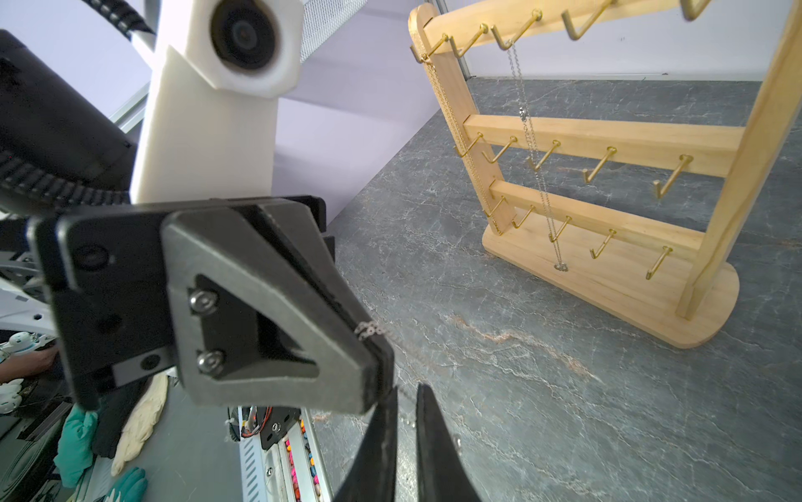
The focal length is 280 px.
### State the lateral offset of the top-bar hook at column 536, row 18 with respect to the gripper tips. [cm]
right 7.6

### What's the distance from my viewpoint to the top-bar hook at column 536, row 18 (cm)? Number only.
16.4

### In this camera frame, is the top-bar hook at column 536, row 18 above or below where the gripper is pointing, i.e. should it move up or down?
up

